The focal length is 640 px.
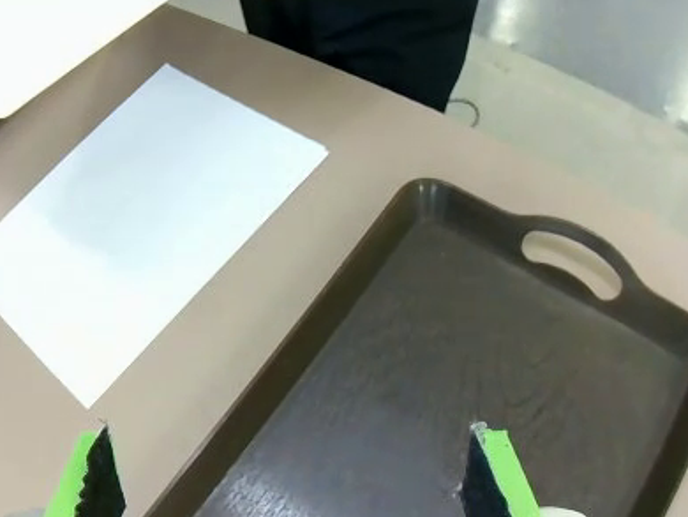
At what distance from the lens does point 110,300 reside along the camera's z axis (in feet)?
1.630

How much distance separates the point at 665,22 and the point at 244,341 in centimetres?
204.4

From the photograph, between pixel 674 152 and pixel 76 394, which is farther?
pixel 674 152

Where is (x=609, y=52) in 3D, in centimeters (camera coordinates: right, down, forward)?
(84.8, -64.3, 182.6)

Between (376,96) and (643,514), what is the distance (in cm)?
42.0

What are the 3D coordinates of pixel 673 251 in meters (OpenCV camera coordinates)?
(0.273, -0.005, 0.480)

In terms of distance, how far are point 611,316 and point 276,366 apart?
251 millimetres

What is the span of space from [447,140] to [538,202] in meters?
0.099

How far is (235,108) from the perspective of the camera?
0.587 m

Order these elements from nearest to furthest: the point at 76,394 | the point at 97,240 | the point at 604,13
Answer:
1. the point at 76,394
2. the point at 97,240
3. the point at 604,13

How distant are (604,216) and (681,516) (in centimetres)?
24.6

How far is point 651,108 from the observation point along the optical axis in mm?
1697

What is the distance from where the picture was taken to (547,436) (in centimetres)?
41.4

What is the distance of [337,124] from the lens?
568mm

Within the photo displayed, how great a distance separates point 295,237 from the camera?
1.685ft

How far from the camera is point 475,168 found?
1.749ft

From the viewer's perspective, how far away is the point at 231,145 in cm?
56.5

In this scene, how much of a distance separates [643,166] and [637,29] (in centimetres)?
60.9

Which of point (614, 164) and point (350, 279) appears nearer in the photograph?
point (350, 279)

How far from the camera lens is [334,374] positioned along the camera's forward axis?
0.448 metres

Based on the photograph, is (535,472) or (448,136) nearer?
(535,472)

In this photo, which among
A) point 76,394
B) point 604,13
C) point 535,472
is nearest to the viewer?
point 535,472

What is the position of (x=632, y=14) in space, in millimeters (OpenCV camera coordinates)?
(998, -819, 1917)
